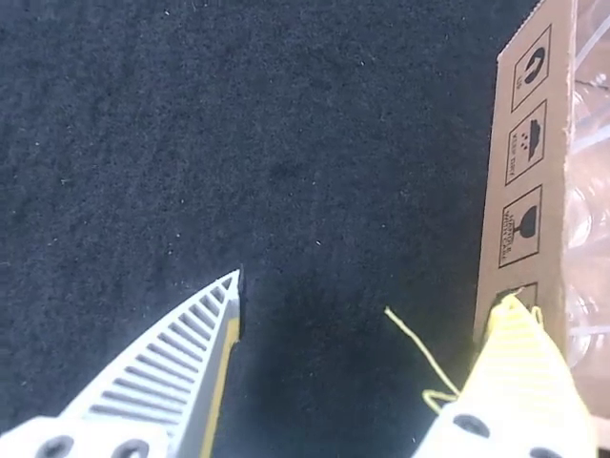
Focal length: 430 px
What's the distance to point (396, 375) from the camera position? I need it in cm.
14.7 centimetres.
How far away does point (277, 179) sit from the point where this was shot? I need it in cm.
16.4 centimetres.
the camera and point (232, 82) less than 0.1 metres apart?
Nope.
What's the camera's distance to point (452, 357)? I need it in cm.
15.1 centimetres.
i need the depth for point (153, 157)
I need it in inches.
6.4 inches.
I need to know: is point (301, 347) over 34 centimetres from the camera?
Nope.
